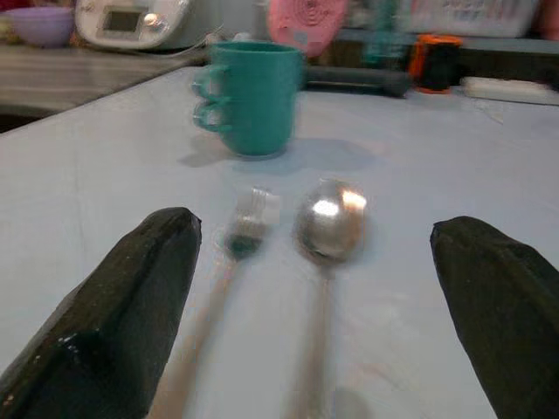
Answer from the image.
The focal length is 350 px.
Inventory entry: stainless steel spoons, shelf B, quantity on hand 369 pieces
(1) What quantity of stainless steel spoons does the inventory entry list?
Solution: The entry lists 369 pieces.
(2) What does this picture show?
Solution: A fork and a spoon lie on a white table between two dark gripper fingers, with a green mug behind them.
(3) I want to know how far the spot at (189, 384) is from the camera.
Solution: 0.140 meters from the camera.
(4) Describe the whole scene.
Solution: Two dark gripper fingers reach in over a white tabletop where a fork and a spoon lie side by side. A green mug stands behind them. Further back are various blurry items, including something pink, an orange and black object and a white device with a small screen.
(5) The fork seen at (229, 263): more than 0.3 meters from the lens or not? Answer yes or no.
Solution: no
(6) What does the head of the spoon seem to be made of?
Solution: Shiny metal
